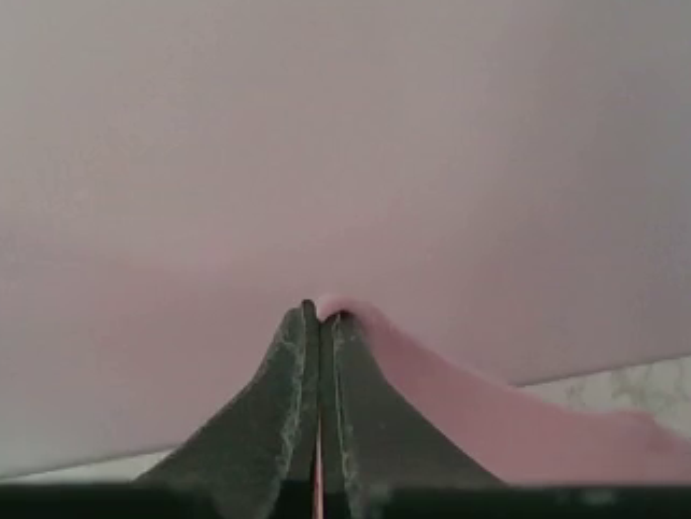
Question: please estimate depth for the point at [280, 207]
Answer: 535 millimeters

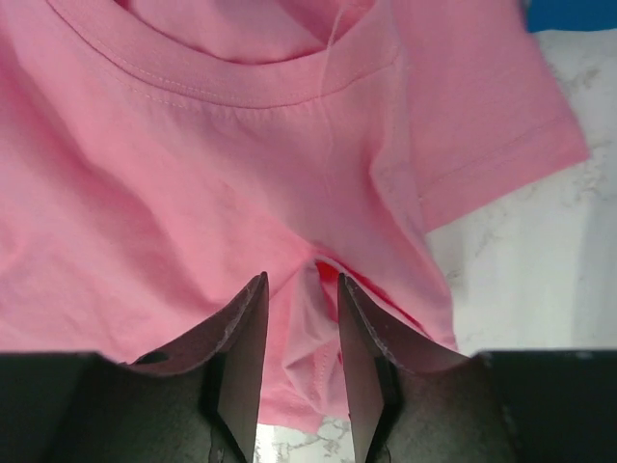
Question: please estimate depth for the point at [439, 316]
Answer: 163 millimeters

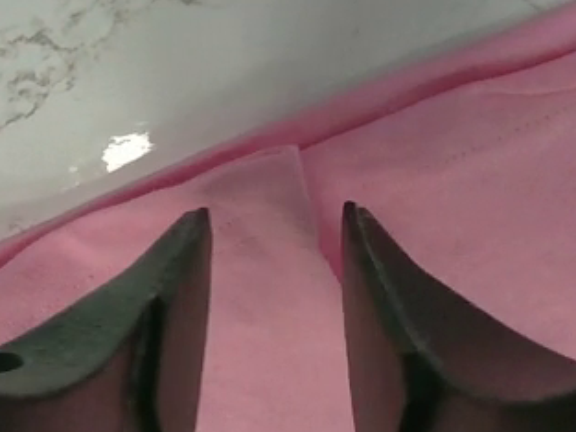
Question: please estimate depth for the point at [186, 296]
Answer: 125 millimeters

